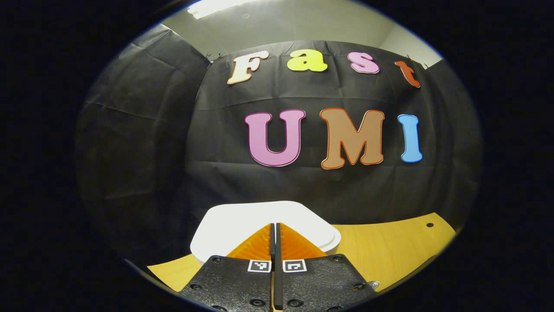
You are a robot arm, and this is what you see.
- Who's closer to the camera, the spot at pixel column 384, row 118 or the spot at pixel column 244, row 97?
- the spot at pixel column 384, row 118
- Give me the depth of the spot at pixel column 293, row 180.
- 0.641m
- please estimate depth for the spot at pixel column 304, row 62
- 0.588m
- Tell me how far it is between the spot at pixel column 293, row 180 and the spot at pixel column 304, row 62.
- 0.738m
- Need depth of the spot at pixel column 233, row 165 from the camera.
- 0.718m
- Has the spot at pixel column 170, row 116 got more than 0.4m of space between it and the camera? Reply YES or NO.
- YES
- Say whether the spot at pixel column 270, row 132 is located less than 0.5m from the camera that shot this. Reply YES or NO.
- NO
